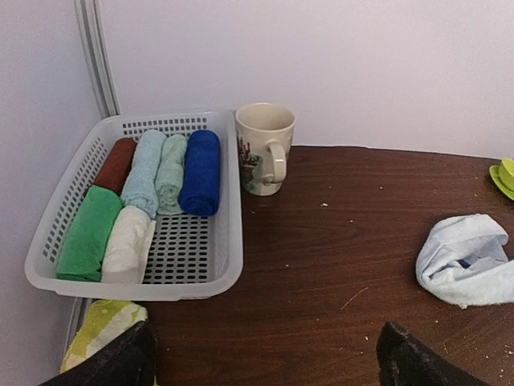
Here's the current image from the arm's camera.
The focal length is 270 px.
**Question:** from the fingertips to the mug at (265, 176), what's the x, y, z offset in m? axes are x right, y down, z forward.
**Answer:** (0.001, -0.092, 0.337)

